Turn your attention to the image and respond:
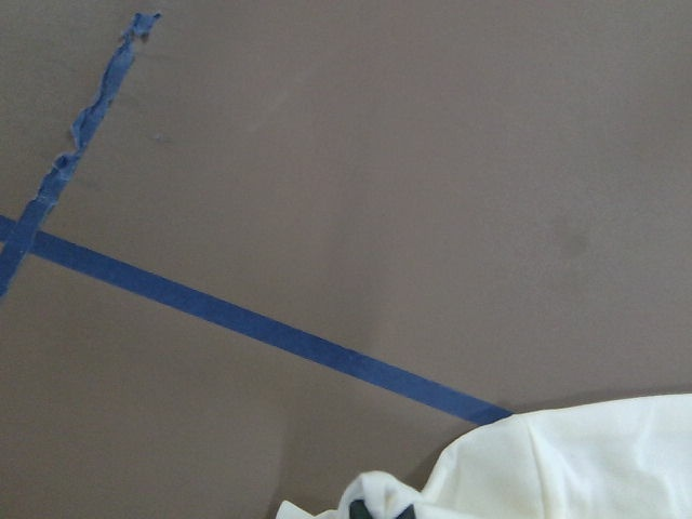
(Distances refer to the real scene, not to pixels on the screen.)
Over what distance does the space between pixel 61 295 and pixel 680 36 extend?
33.0cm

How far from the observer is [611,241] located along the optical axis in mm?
236

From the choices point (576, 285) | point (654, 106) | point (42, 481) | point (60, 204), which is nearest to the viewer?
point (42, 481)

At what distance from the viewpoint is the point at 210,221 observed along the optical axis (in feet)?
0.705

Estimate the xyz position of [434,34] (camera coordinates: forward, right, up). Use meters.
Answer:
(0.249, 0.043, 0.113)

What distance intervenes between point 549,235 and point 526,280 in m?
0.025

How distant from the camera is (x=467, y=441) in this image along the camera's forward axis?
0.671 feet

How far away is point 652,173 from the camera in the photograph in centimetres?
24.7

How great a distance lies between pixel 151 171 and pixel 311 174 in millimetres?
69

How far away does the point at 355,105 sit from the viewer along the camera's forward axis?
0.235m

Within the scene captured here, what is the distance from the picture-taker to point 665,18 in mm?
270

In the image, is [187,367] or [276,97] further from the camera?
[276,97]

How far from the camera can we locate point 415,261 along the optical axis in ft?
0.729

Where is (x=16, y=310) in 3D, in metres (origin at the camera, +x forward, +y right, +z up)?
(0.197, -0.130, -0.019)

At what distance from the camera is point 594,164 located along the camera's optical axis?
0.800 ft

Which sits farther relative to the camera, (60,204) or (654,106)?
(654,106)

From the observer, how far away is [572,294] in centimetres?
22.8

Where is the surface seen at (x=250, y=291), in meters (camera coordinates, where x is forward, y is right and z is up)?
(0.210, -0.040, -0.012)

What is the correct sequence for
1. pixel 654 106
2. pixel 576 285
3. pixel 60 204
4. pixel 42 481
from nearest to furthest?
1. pixel 42 481
2. pixel 60 204
3. pixel 576 285
4. pixel 654 106

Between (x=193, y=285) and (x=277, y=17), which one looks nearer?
(x=193, y=285)

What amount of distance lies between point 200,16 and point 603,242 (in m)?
0.217

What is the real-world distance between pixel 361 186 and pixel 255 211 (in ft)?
0.159

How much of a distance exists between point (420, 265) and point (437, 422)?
66 mm
